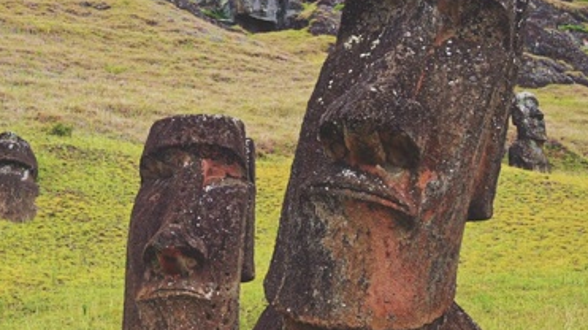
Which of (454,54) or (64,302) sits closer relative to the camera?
(454,54)

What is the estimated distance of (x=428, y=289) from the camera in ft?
23.5

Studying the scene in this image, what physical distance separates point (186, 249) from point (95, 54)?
154 ft

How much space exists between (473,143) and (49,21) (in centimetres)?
6023

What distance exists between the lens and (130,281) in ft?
39.7

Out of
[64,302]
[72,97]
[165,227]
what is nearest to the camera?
[165,227]

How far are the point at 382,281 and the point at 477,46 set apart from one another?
2045 mm

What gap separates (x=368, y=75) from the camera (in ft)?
24.4

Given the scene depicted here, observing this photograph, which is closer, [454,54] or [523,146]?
[454,54]

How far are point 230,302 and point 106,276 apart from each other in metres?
8.65

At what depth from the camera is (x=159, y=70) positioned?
55.0 metres

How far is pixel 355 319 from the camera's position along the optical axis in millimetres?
6865

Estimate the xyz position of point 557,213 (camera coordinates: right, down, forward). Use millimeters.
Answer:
(6793, 1259, 24994)

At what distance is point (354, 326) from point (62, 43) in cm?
5439

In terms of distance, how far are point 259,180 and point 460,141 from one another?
21.7 metres

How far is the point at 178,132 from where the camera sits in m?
12.5

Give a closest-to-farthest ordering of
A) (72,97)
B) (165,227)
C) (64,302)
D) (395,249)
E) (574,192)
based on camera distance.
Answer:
(395,249)
(165,227)
(64,302)
(574,192)
(72,97)

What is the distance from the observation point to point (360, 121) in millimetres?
6999

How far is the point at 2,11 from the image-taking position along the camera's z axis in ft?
216

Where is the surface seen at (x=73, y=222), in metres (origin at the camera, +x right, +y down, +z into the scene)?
(-5.64, 1.48, 23.76)

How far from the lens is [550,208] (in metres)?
25.6

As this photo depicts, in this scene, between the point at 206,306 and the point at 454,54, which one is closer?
the point at 454,54

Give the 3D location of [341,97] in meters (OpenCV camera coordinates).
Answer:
(0.36, -0.52, 7.35)
